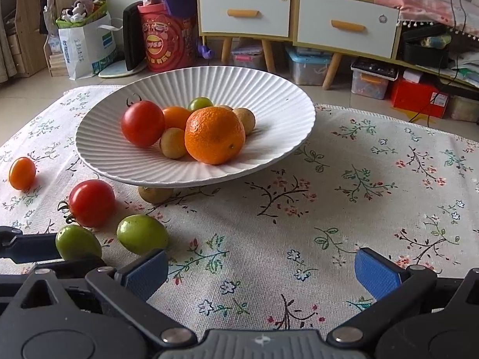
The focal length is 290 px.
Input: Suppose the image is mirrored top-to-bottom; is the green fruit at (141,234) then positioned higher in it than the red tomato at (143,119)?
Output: Yes
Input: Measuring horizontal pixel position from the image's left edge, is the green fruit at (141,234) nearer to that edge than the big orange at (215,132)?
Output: Yes
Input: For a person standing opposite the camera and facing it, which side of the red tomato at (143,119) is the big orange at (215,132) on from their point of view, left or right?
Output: Left
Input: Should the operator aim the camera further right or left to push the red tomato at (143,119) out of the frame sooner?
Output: Right
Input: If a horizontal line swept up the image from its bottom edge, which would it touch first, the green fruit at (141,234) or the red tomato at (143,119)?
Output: The green fruit
